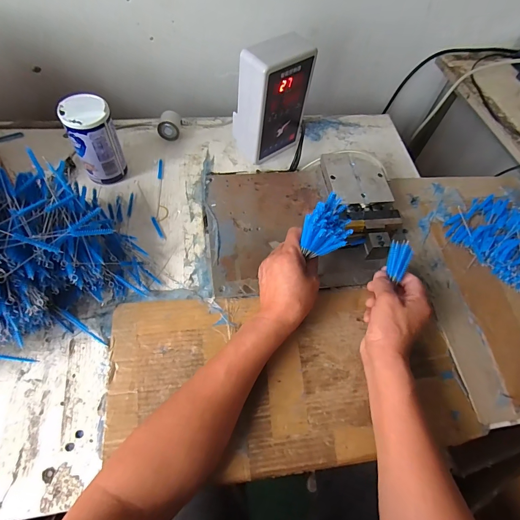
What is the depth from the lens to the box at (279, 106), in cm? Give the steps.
Opposite edges: (287, 33), (258, 165)
True span across the view: about 22.2 cm
Span in pixels = sqrt((287 - 258)^2 + (165 - 33)^2) = 135 px
Focal length: about 330 px
Distance from the camera = focal length * true span / span in pixels = 330 * 22.2 / 135 = 54.3 cm
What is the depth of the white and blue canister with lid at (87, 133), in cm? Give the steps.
Opposite edges: (73, 94), (117, 182)
True span across the view: about 15.1 cm
Span in pixels = sqrt((117 - 73)^2 + (182 - 94)^2) = 98 px
Distance from the camera = focal length * true span / span in pixels = 330 * 15.1 / 98 = 50.8 cm
